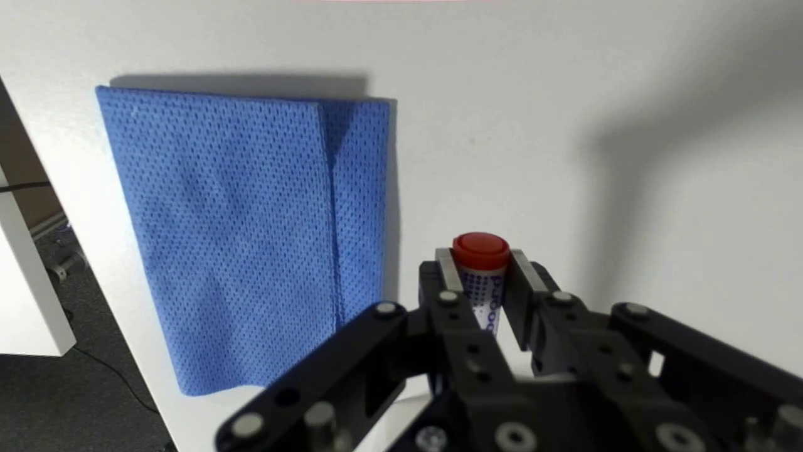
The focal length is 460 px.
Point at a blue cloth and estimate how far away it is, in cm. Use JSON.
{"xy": [252, 171], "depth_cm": 22.1}
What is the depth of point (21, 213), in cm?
47.9
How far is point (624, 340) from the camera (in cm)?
10.5
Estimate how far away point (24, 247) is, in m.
0.484
